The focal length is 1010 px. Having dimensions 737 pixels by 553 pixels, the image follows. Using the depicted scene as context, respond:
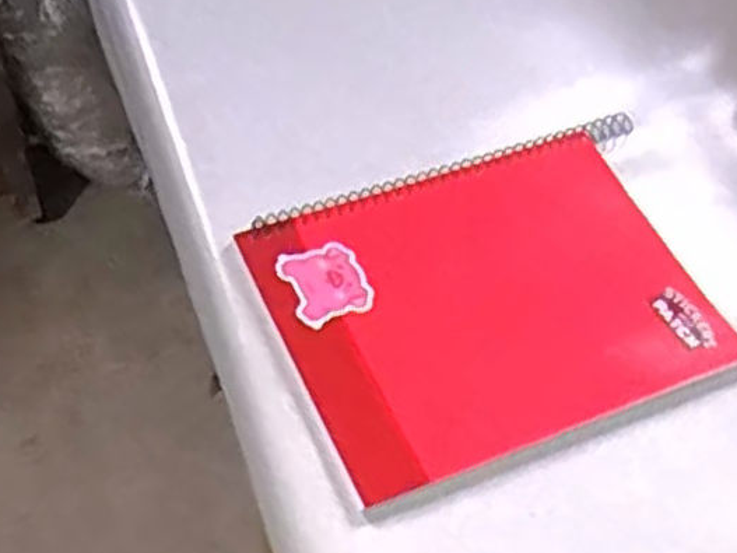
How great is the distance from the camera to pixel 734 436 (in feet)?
1.49

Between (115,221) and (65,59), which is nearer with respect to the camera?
(65,59)

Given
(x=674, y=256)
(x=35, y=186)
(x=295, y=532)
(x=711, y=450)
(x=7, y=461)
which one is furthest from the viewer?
(x=35, y=186)

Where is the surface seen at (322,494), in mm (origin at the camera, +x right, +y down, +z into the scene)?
(-19, 88, 408)

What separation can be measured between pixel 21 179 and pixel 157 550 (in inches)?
22.70

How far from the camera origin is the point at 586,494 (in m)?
0.42

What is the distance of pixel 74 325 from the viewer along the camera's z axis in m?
1.34

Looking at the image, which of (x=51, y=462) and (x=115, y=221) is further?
(x=115, y=221)

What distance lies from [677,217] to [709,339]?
75 mm

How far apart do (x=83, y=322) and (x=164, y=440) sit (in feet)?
0.69

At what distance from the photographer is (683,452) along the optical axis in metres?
0.44

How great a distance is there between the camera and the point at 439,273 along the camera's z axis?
1.556 feet

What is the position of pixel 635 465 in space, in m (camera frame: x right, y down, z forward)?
(0.114, 0.080, 0.436)

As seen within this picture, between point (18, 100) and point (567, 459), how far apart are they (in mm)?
1111

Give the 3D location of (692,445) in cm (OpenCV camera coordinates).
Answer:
(14.1, 7.4, 44.7)

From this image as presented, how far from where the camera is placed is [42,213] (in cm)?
142.7

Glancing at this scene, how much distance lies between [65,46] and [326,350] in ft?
3.09

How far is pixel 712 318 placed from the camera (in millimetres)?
479

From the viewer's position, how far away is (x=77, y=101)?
1.32 meters

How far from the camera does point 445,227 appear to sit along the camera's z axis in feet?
1.60

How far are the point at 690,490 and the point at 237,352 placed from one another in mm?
205

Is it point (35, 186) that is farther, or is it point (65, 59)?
point (35, 186)

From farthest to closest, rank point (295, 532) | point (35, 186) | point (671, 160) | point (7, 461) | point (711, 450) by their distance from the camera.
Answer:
1. point (35, 186)
2. point (7, 461)
3. point (671, 160)
4. point (711, 450)
5. point (295, 532)
